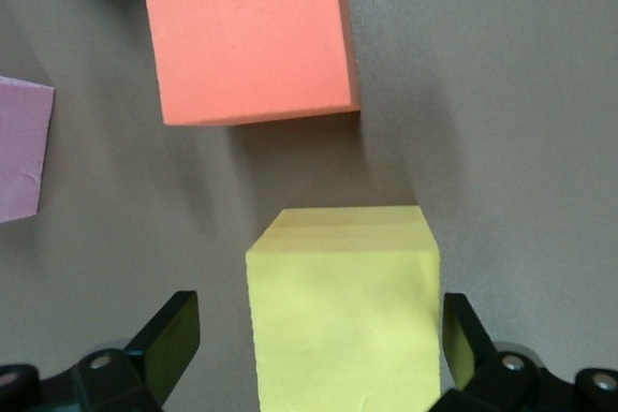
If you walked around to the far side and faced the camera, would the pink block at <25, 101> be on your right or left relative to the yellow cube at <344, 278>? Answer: Right.
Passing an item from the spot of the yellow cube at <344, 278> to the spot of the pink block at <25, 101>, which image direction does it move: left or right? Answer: Left.
